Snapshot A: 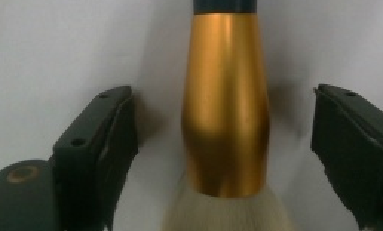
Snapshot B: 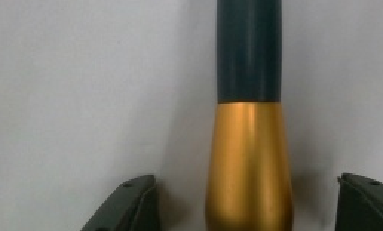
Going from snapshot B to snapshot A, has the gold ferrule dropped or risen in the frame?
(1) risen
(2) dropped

1

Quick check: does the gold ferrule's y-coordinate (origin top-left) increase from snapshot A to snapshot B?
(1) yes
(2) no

1

